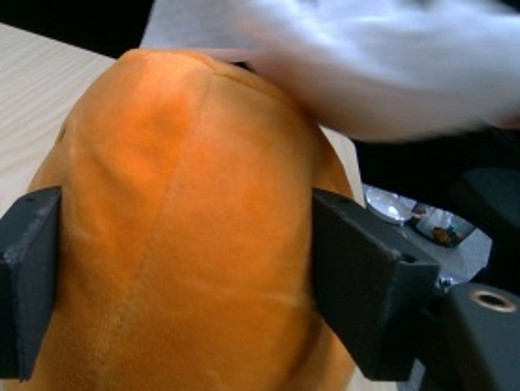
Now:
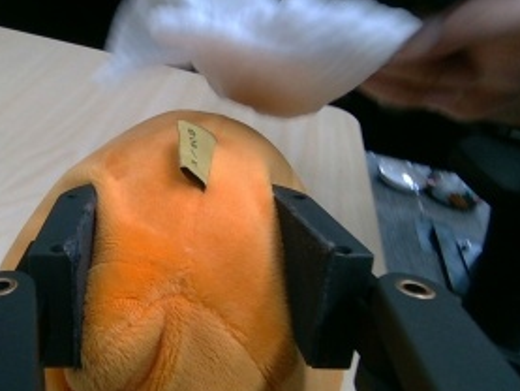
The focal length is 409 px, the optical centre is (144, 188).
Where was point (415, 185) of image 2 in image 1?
[400, 216]
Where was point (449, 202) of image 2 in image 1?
[433, 236]
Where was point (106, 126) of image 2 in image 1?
hidden
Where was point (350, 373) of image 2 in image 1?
out of view
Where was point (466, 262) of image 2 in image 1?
hidden
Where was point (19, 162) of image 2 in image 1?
out of view
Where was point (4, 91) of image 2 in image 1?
out of view
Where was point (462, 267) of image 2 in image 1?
hidden
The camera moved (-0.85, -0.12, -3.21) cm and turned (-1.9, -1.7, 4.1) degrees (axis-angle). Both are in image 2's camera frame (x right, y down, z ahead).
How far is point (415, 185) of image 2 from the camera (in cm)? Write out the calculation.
Same point in image 1: (400, 216)
Lens distortion: small
Without the rotation = (400, 216) rotated by (1.9, 1.7, -4.1) degrees = (418, 184)
Parallax in x = 418 − 415 = 3 px, too small to triangulate
Estimated depth ≈ 149.0 cm
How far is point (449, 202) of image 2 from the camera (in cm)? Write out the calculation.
Same point in image 1: (433, 236)
Lens distortion: small
Without the rotation = (433, 236) rotated by (1.9, 1.7, -4.1) degrees = (453, 202)
Parallax in x = 453 − 449 = 4 px, too small to triangulate
Estimated depth ≈ 145.5 cm
